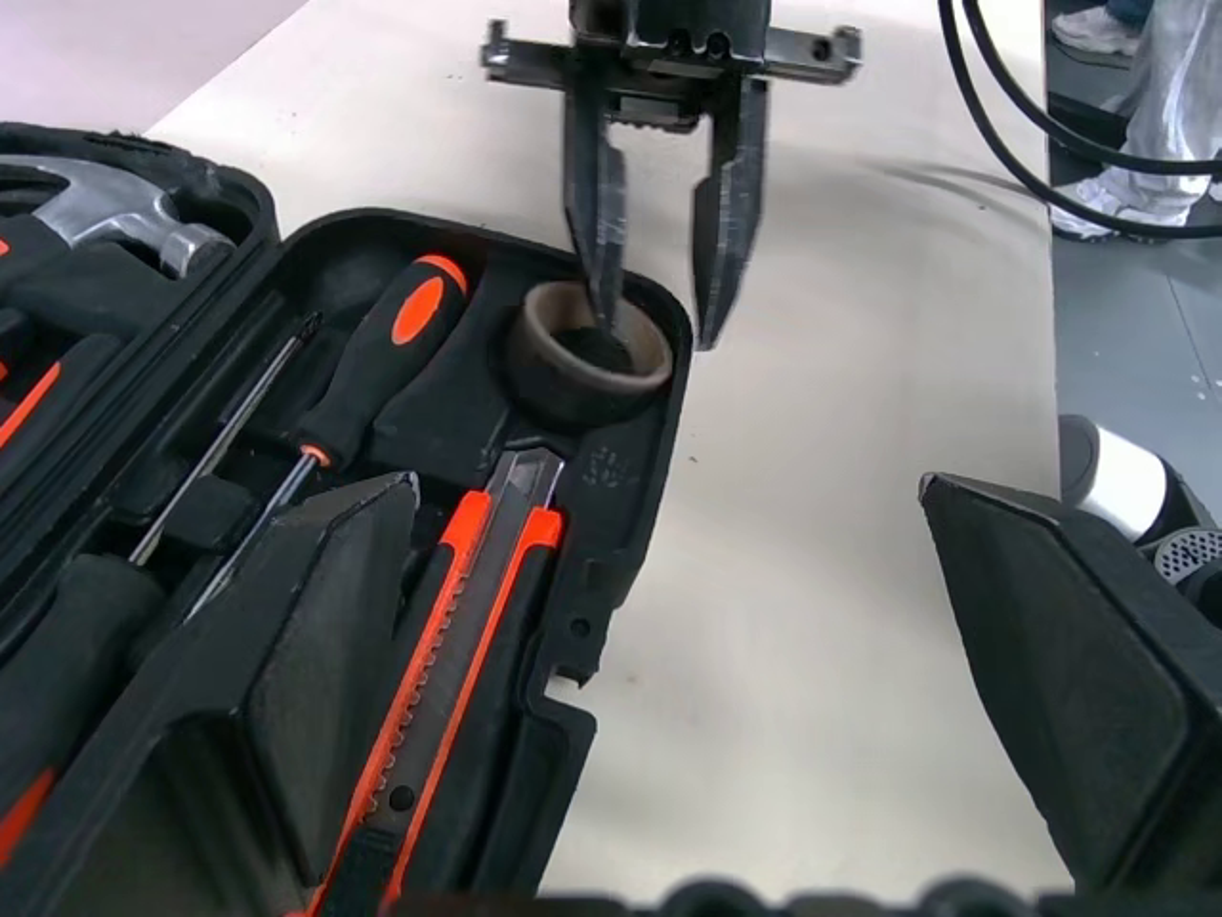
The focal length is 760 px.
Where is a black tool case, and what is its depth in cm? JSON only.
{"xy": [201, 793], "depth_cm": 5.9}
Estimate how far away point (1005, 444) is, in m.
0.248
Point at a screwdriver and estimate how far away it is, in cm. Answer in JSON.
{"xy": [409, 323], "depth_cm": 23.2}
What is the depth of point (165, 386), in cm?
20.5
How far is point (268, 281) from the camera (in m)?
0.234
